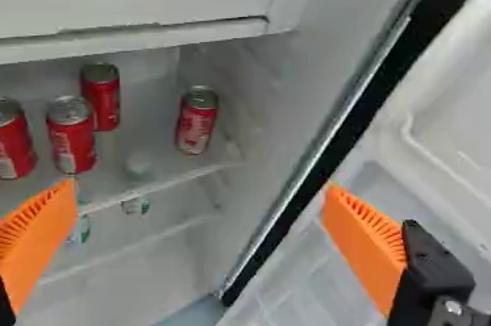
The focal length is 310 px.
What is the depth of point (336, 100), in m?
0.35
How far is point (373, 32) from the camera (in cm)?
29.2
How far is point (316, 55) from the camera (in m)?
0.35
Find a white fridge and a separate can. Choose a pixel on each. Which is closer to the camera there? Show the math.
White fridge: pixel (402, 44), depth ≈ 28.3 cm
Separate can: pixel (199, 103), depth ≈ 45.0 cm
Comparison: 28.3 < 45.0
Answer: white fridge
